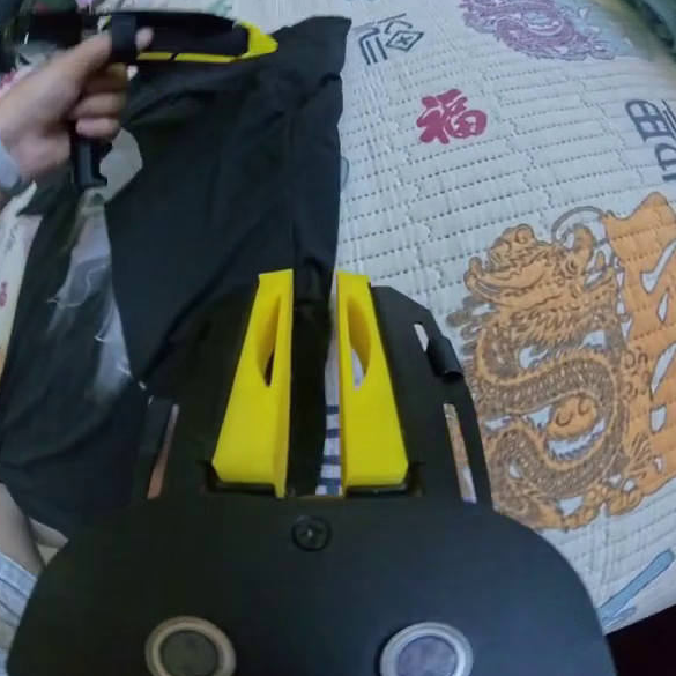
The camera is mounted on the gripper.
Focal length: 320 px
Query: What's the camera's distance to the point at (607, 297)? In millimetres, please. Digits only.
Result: 126
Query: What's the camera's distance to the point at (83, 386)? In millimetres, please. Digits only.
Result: 225
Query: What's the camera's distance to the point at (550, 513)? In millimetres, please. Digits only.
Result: 124
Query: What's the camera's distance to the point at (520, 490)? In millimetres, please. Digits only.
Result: 130
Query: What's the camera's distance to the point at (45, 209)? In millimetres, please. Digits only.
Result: 278
